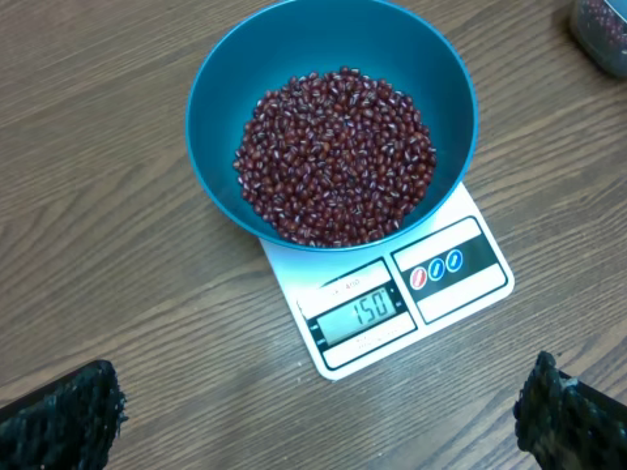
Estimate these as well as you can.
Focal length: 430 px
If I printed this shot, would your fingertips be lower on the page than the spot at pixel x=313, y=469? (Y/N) N.
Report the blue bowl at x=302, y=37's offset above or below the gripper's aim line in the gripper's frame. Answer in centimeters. The up/down move of the end effector in its own frame that lines it up with the blue bowl at x=302, y=37 is 6.7 centimeters up.
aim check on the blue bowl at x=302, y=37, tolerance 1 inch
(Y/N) N
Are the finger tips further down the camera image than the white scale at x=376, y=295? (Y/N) Y.
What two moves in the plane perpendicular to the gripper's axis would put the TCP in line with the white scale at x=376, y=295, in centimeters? The alignment correction needed for the white scale at x=376, y=295 in the end effector's frame is 3.4 centimeters right and 9.5 centimeters down.
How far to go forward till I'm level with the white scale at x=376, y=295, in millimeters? The white scale at x=376, y=295 lies ahead of the gripper tips, along the gripper axis, by 176 millimeters.
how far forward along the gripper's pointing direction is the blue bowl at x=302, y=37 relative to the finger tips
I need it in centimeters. The approach-axis offset between the TCP and the blue bowl at x=302, y=37 is 24.6 centimeters.
